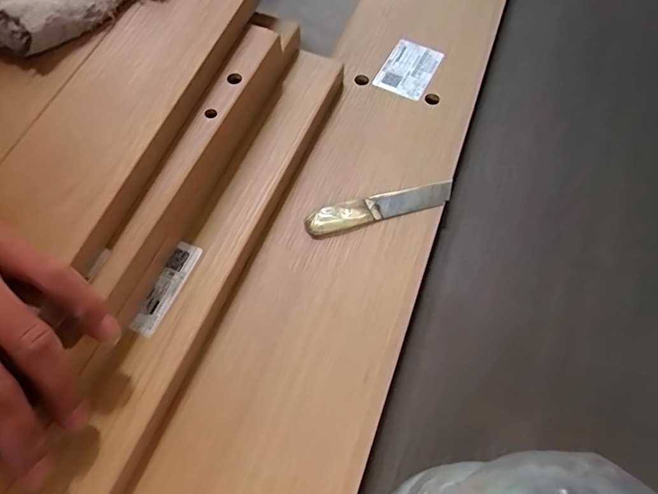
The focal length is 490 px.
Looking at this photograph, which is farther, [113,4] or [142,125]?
[113,4]

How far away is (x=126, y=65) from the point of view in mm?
299

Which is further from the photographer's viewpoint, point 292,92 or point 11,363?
point 292,92

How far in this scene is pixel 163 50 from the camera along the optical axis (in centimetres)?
30.9

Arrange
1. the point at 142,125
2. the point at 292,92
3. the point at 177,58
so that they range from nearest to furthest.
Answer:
the point at 142,125 < the point at 177,58 < the point at 292,92

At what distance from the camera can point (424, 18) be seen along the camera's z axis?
511 millimetres

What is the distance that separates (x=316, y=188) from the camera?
0.34 m

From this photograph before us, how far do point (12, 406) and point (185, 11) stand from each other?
252 mm

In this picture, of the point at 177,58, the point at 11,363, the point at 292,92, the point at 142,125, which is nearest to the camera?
the point at 11,363

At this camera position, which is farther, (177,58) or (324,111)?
(324,111)

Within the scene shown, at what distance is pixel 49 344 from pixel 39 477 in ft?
0.20

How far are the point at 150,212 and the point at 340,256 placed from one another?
12.1cm

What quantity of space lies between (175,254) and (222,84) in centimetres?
11.3

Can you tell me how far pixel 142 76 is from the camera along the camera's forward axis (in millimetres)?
294

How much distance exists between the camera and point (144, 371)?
0.27 meters

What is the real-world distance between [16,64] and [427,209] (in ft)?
0.89

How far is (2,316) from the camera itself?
20.2 cm

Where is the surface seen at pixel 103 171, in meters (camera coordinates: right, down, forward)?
(-0.121, -0.040, 0.264)

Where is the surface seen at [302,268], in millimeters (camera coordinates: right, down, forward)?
(-17, 14, 318)

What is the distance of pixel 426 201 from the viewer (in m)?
0.34

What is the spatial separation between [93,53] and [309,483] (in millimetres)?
280

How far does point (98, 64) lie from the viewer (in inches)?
11.78

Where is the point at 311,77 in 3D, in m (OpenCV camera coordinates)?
(-0.013, -0.126, 0.366)
